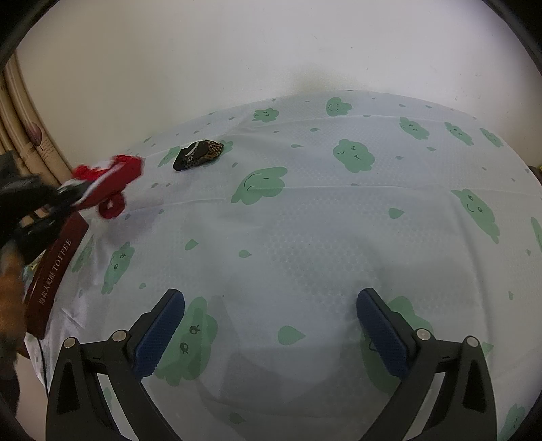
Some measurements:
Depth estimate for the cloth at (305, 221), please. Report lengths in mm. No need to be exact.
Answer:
157 millimeters.
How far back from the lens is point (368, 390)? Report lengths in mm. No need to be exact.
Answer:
74 millimeters, roughly.
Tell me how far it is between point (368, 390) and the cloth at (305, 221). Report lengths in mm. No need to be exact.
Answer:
Approximately 124 millimeters.
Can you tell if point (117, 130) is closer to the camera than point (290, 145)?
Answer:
Nope
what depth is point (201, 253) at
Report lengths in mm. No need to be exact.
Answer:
Looks like 160 millimeters.
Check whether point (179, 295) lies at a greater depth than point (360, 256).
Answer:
Nope
